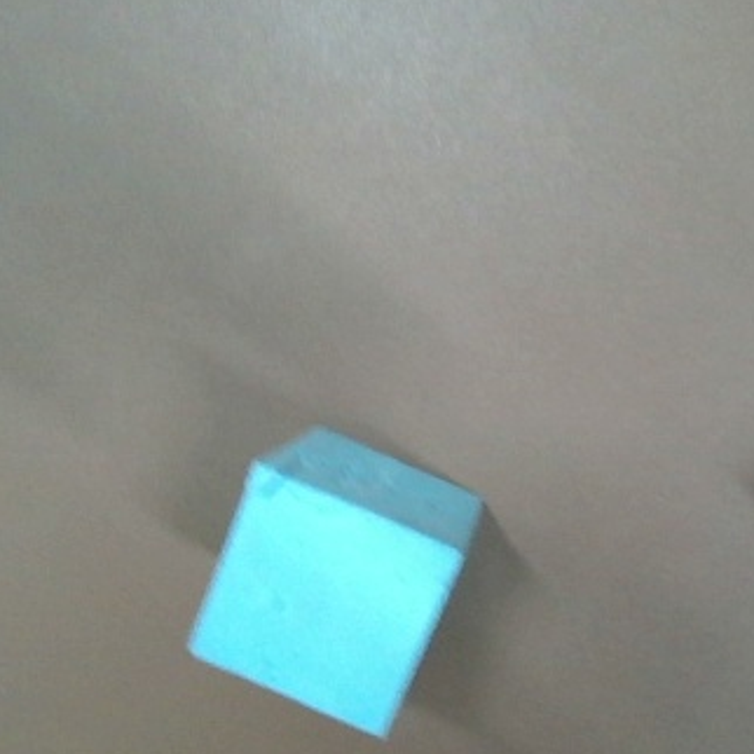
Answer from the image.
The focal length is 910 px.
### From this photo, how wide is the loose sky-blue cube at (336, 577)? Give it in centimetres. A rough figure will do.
6

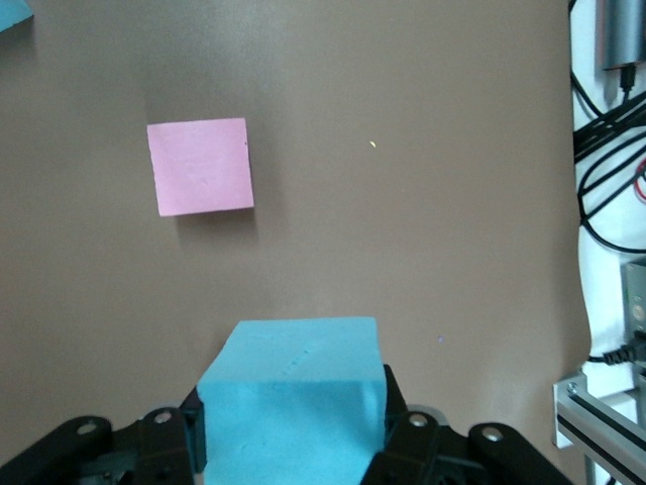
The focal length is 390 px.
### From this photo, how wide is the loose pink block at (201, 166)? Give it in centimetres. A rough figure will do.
6

